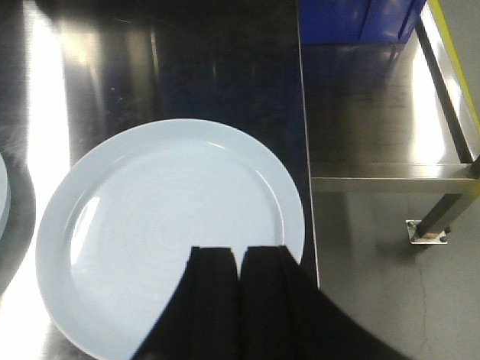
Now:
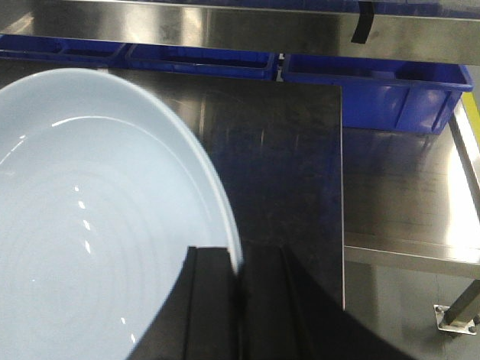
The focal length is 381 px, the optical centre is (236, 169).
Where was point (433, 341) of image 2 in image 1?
[406, 253]
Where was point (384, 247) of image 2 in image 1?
[353, 172]
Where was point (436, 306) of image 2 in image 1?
[407, 221]
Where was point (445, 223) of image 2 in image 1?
[416, 139]
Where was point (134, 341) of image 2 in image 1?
out of view
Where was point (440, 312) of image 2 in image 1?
[412, 226]
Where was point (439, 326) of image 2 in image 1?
[412, 240]
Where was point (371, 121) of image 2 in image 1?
[332, 36]
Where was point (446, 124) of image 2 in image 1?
[413, 31]
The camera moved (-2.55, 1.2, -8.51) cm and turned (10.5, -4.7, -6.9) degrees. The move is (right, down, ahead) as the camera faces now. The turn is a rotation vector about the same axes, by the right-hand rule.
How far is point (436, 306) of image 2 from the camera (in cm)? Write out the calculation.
In image 1: (407, 221)
Lens distortion: small
With the camera's turn undone = (407, 221) rotated by (-10.5, 4.7, 6.9) degrees = (443, 323)
Parallax in y = 323 - 306 = 17 px
Pixels from centre = 323 - 169 = 154 px
Depth = (focal length × move down - pixels from centre × move ahead) / parallax = (381 × 1.2 - 154 × (-8.51)) / 17 = (457.2 - (-1310.54)) / 17 = 1767.74 / 17 = 104.0 cm
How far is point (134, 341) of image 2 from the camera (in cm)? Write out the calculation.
In image 1: out of view, so can't triangulate
Depth by eye ≈ 14.3 cm
